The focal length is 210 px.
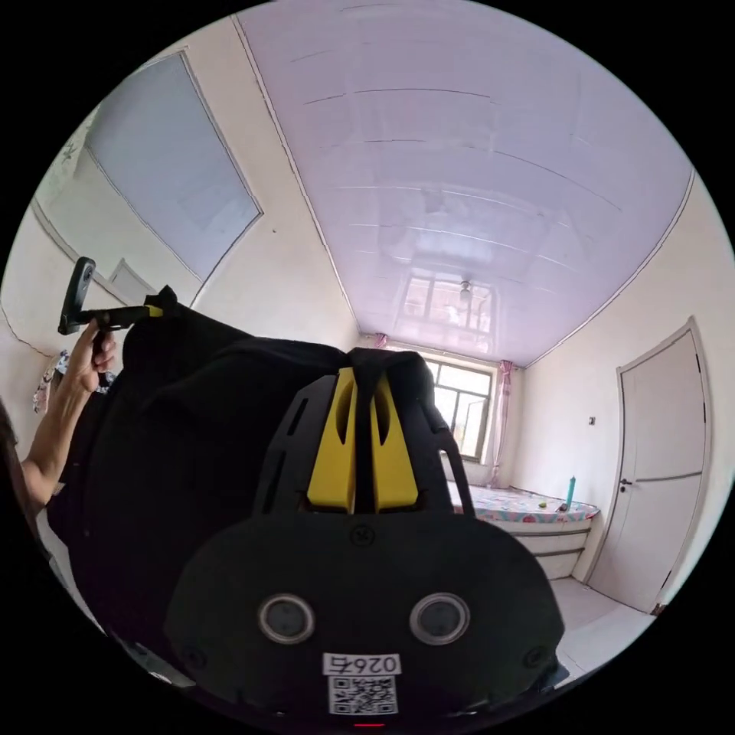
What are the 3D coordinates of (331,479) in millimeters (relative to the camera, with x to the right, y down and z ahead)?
(-13, 35, 64)

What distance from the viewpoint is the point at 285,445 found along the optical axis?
73 millimetres

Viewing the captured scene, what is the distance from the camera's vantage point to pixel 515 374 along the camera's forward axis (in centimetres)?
401.6

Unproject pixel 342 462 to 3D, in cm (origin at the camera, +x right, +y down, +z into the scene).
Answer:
(-1.0, 3.1, 7.0)

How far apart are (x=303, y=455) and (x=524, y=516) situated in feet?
8.033

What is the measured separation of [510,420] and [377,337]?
331.0cm

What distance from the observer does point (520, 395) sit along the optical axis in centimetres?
381.9

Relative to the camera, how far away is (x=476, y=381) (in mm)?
4235

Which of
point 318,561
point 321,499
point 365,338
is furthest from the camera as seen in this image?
point 365,338

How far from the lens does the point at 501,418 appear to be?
3689mm

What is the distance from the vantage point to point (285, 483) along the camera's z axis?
0.062m

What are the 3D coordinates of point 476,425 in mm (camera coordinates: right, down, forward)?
(2146, 1090, 3954)

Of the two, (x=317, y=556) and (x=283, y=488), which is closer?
(x=317, y=556)

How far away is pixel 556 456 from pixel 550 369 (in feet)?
5.318

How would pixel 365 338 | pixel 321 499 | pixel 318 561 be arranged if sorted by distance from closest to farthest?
pixel 318 561 → pixel 321 499 → pixel 365 338

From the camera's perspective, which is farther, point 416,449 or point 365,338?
point 365,338

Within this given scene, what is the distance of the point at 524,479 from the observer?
109.68 inches

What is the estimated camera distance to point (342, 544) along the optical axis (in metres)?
0.042

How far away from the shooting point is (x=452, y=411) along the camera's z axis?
4.125 meters

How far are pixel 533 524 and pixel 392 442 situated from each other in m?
2.518

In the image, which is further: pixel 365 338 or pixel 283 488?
pixel 365 338

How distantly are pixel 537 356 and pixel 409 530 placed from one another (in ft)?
15.828
